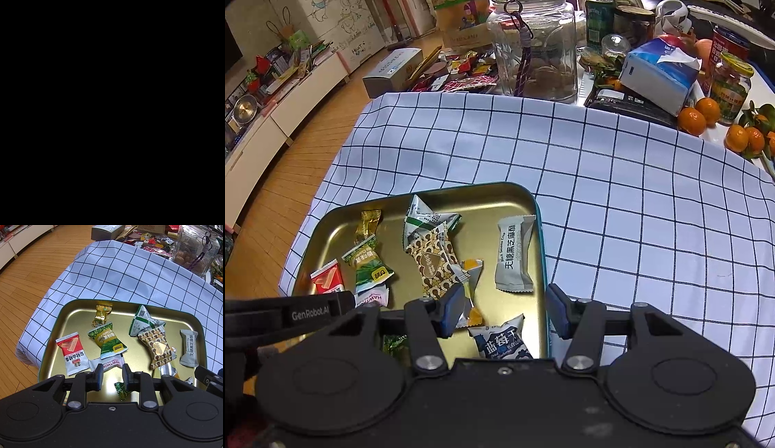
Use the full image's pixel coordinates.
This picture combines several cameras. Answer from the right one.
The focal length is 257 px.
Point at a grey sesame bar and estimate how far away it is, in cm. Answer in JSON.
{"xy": [514, 259], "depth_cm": 23.2}
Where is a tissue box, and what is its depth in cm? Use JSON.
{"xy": [658, 75], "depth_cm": 25.8}
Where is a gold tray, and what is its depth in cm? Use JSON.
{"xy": [338, 227], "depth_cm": 31.9}
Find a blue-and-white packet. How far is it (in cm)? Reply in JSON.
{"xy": [501, 340], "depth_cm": 19.5}
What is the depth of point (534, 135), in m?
0.310
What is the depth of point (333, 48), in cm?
130.0
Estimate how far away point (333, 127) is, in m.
1.142
